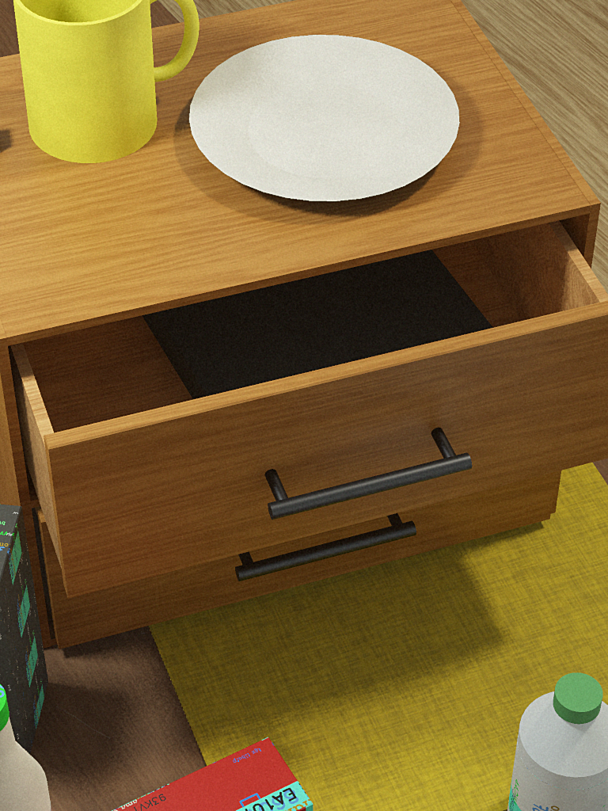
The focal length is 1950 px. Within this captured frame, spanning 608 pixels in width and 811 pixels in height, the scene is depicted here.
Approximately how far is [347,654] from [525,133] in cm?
39.4

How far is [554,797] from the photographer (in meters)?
1.25

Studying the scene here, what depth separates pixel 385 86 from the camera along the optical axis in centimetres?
136.5

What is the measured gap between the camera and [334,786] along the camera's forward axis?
1341mm

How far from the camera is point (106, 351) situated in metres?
1.41

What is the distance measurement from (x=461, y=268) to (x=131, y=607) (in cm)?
35.2

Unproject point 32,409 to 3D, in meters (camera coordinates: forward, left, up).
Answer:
(1.209, 0.168, -0.003)

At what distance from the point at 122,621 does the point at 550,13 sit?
2.19 metres

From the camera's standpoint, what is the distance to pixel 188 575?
4.593 feet

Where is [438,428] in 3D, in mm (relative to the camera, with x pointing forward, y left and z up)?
(1252, -86, -15)

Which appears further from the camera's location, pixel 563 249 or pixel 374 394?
pixel 563 249

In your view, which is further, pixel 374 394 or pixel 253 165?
pixel 253 165

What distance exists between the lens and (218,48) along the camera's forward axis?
140.9 cm

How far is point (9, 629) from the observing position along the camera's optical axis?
1261 mm

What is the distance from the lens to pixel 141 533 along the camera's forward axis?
4.031 ft

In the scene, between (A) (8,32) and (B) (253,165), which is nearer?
(B) (253,165)

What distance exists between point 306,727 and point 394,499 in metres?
0.19
